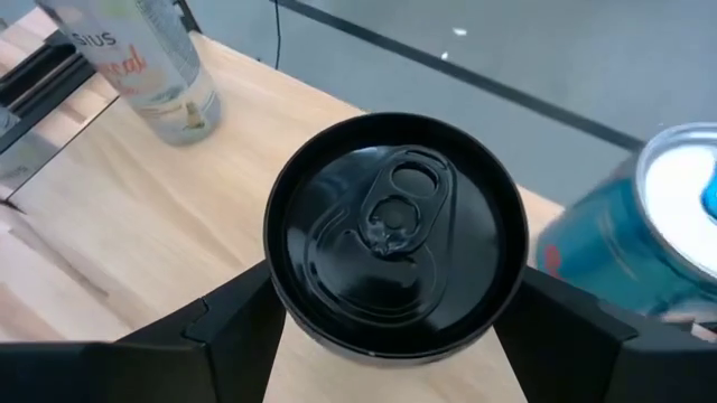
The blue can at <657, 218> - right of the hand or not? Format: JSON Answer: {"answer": true}
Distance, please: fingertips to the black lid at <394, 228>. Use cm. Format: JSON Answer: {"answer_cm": 2.6}
